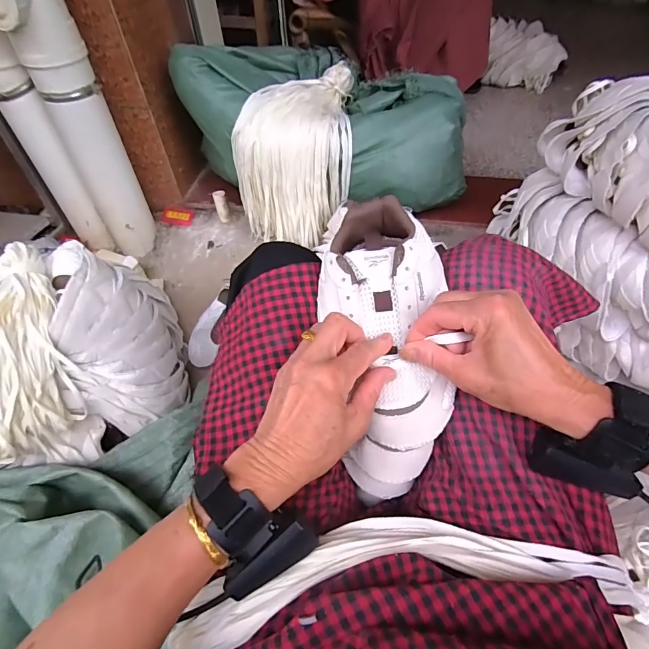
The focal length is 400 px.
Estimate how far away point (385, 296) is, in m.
0.34
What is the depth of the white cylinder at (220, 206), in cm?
104.8
